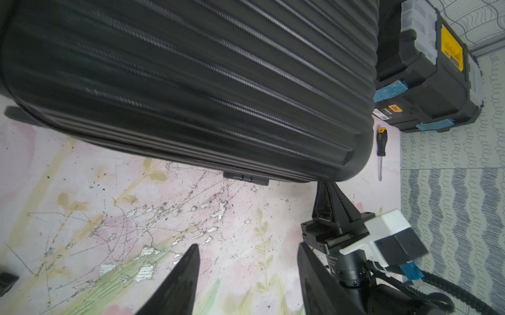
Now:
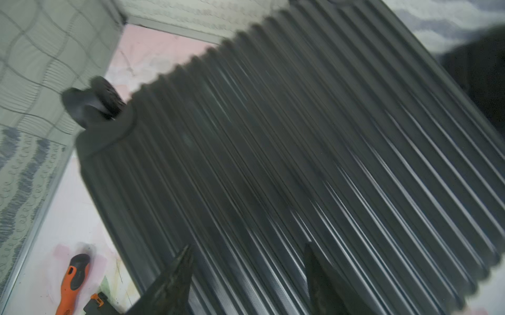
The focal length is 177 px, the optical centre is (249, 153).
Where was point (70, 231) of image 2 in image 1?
out of view
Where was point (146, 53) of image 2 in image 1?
out of view
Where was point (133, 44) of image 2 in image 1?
out of view
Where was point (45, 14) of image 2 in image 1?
out of view
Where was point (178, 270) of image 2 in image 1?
on the gripper
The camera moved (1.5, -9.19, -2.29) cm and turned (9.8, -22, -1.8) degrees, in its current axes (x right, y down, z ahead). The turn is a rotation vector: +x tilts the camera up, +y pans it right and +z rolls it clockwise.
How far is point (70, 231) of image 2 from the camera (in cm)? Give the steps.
In image 1: out of view, so can't triangulate
Estimated depth: about 33.8 cm
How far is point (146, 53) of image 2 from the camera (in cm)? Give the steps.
In image 1: out of view, so can't triangulate
Estimated depth: about 43.9 cm
